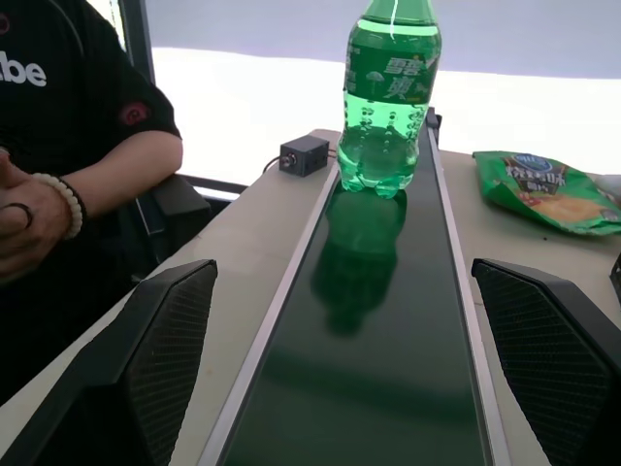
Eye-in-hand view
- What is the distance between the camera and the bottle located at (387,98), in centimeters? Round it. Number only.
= 26
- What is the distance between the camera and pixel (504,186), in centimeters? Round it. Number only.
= 38
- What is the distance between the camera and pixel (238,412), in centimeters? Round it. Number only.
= 13
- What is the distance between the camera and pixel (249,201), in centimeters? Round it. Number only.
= 43
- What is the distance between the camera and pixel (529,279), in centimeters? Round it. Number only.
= 8
